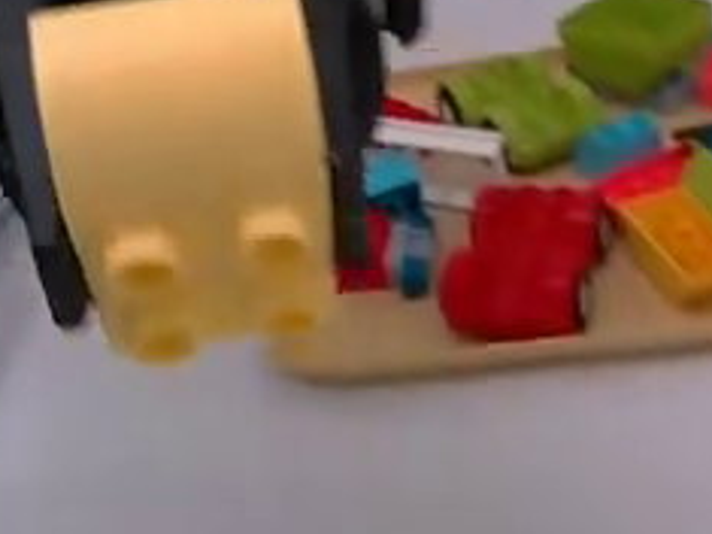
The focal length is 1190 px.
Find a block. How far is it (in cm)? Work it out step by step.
Pixel: (180, 144)
Edge pixels: (59, 195), (325, 146)
Size in the image = √((325 - 59)² + (195 - 146)²) = 270 px
True size ≈ 3.0 cm
Distance = focal length · true size / size in the image = 1190 · 3.0 / 270 = 13.2 cm
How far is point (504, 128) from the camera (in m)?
0.607
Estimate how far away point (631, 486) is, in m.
0.431
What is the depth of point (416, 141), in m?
0.591
